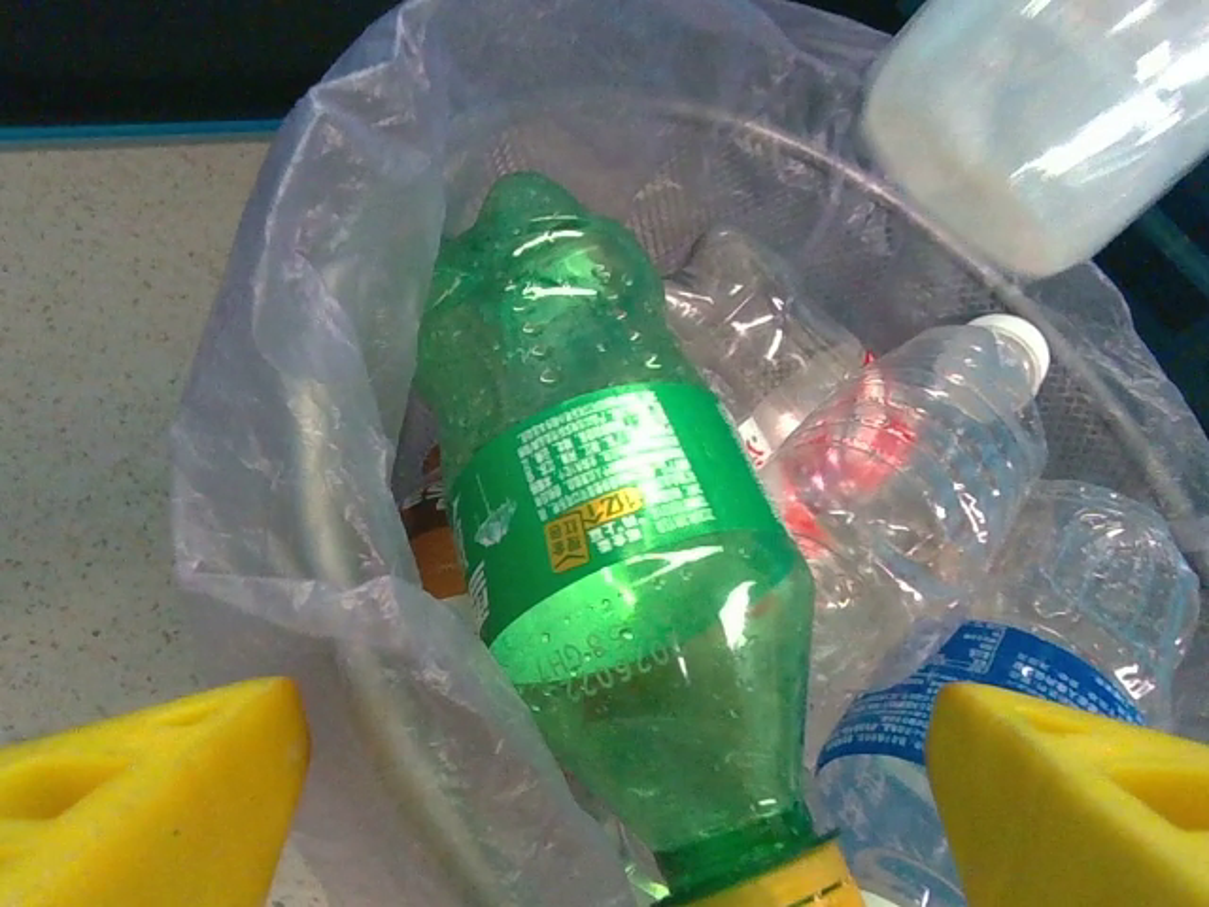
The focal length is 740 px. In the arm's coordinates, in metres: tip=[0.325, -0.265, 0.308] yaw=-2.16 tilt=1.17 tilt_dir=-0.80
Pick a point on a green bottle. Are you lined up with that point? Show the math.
Green bottle: at (639, 581)
Going straight down, the gripper lands: below the picture
Offset right in the picture ≈ 0.009 m
Offset up in the picture ≈ 0.025 m
Picture right, in the arm's axes = (cos(yaw), sin(yaw)) = (cos(-2.16), sin(-2.16)) = (-0.556, -0.831)
Picture up, in the arm's axes = (-sin(yaw), cos(yaw)) = (0.831, -0.556)
Move = offset right × picture right + offset up × picture up = 0.009 × (-0.556, -0.831) + 0.025 × (0.831, -0.556) = (0.016, -0.021) m
Goal = tip + move = (0.325, -0.265) + (0.016, -0.021) = (0.341, -0.286) m
Length of the move = √(0.016² + (-0.021)²) = 0.026 m
Lined up (within 0.02 m)? 0.026 ≥ 0.02, so no
